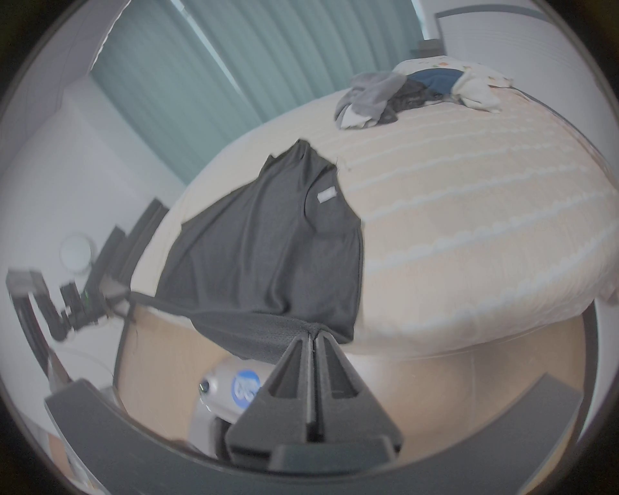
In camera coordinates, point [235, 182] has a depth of 21 inches.
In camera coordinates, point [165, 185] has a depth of 75 inches.
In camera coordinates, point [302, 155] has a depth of 16 inches.
